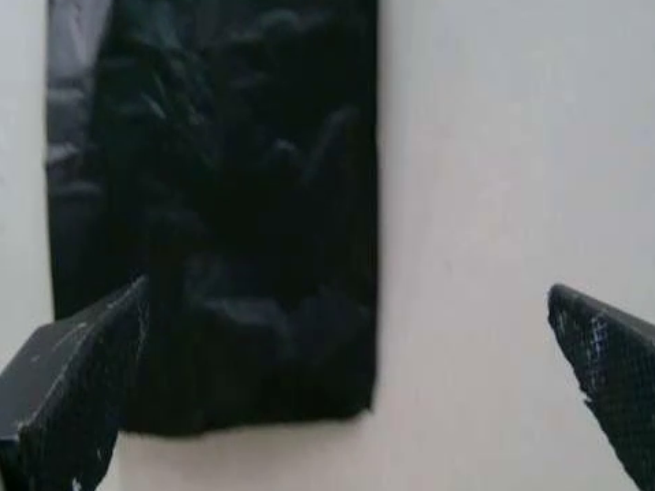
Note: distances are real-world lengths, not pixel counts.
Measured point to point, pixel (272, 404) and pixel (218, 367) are 2.3 inches apart.
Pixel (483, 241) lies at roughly 16.1 inches from the camera.
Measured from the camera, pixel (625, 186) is 15.2 inches away.
